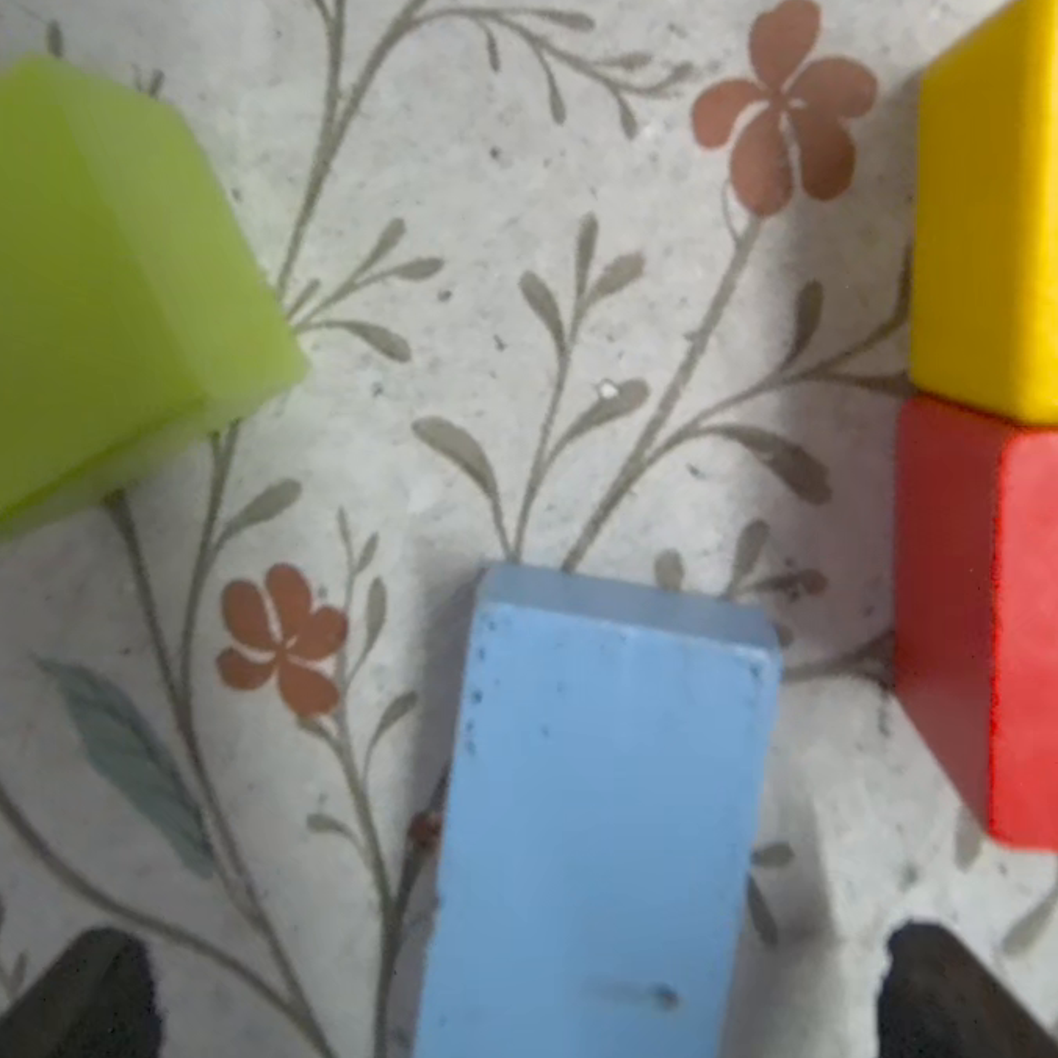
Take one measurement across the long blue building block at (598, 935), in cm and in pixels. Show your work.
Physical size ~ 2.9 cm
Edges: (435, 910), (735, 957)
Size in pixels = sqrt((735 - 435)**2 + (957 - 910)**2) = 304 px
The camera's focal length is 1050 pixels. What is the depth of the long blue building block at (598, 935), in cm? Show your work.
Depth = focal length * physical size / size in pixels = 1050 * 2.9 / 304 = 10.0 cm
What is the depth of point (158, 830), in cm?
11.3
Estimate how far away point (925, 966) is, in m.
0.086
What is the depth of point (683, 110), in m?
0.104
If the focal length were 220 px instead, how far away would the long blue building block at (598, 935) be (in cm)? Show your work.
Depth = focal length * physical size / size in pixels = 220 * 2.9 / 304 = 2.1 cm
